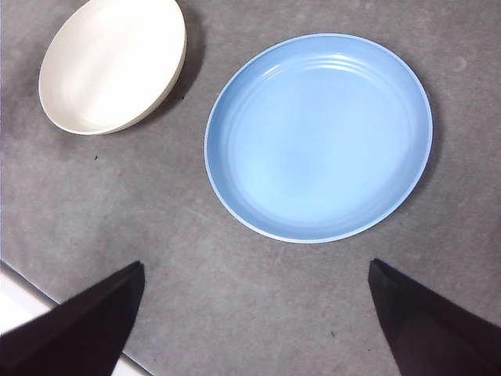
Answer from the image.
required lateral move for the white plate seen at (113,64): Left
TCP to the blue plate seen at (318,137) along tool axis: 22.2 cm
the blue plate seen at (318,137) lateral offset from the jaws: 5.8 cm right
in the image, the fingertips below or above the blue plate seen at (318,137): Below
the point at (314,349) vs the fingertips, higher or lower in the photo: Lower
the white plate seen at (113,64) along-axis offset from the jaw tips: 35.5 cm
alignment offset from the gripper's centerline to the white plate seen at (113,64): 17.5 cm left; 5.5 cm up
